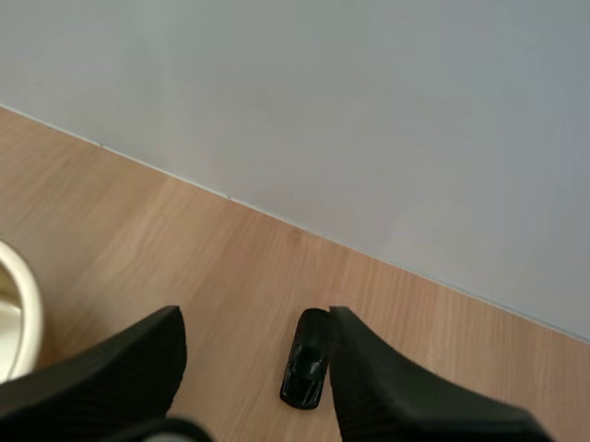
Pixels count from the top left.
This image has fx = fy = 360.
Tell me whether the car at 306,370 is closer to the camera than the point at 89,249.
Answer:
Yes
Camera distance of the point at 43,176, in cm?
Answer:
32.1
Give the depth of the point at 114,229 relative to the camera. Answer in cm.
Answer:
30.0
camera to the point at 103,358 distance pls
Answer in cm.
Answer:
8.2
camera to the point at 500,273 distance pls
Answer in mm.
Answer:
266
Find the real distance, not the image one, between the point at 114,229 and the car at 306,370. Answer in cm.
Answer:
19.6
